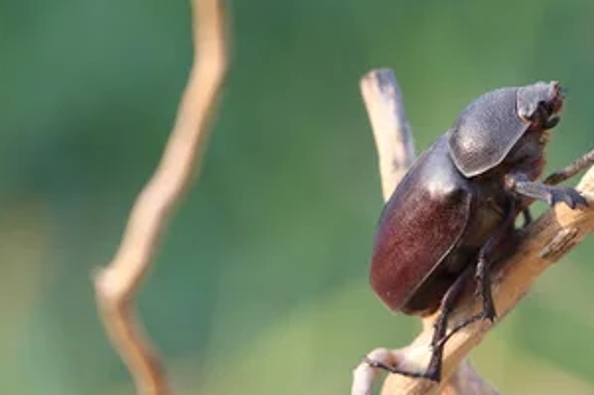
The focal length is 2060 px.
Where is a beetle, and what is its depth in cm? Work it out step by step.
Position in the image: (464, 208)
Edge pixels: (381, 366), (543, 81)
Apparent size = √((543 - 381)² + (366 - 81)²) = 328 px
Physical size ≈ 5.0 cm
Depth = focal length × physical size / apparent size = 2060 × 5.0 / 328 = 31.4 cm
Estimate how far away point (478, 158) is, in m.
0.322
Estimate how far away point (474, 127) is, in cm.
32.2
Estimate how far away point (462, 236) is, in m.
0.313
